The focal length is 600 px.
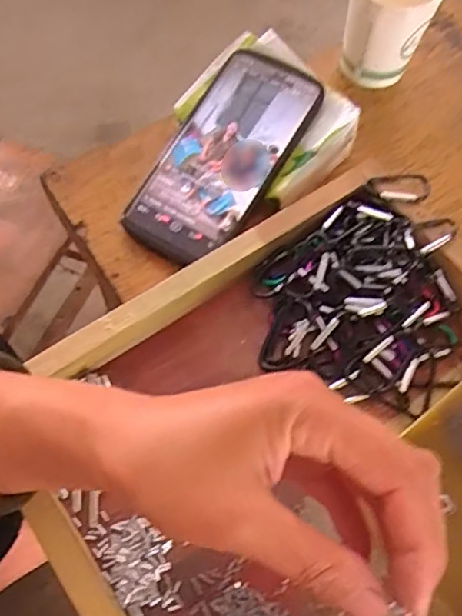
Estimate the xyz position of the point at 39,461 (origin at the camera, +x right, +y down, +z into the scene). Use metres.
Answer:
(-0.077, 0.062, 0.238)

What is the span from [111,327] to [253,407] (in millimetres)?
150

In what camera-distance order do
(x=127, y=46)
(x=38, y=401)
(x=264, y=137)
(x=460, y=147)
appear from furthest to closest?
(x=127, y=46) → (x=460, y=147) → (x=264, y=137) → (x=38, y=401)

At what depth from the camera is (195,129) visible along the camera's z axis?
0.430 m

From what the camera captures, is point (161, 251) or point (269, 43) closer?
point (161, 251)

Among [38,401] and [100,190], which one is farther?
[100,190]

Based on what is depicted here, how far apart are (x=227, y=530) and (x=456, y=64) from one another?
48.6 cm

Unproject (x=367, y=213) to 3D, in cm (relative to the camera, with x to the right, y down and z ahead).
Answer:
(8.8, -6.1, 39.1)

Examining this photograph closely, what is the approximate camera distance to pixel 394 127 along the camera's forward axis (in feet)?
1.612

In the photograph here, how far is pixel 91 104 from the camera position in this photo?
132.7 centimetres

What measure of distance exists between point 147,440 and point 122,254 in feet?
0.711

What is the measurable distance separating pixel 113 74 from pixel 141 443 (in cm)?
130.9

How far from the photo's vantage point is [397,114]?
0.499 metres

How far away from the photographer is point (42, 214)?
0.662 metres

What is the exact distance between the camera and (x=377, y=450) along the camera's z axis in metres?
0.205

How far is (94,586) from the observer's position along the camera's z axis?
277mm

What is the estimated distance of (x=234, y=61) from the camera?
45.0 cm

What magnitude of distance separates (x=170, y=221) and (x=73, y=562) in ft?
0.734

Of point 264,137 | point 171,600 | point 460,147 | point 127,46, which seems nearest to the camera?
point 171,600

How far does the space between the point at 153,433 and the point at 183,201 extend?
231 mm

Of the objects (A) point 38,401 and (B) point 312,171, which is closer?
(A) point 38,401

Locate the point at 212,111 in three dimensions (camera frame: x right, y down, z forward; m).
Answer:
(-0.013, -0.143, 0.435)
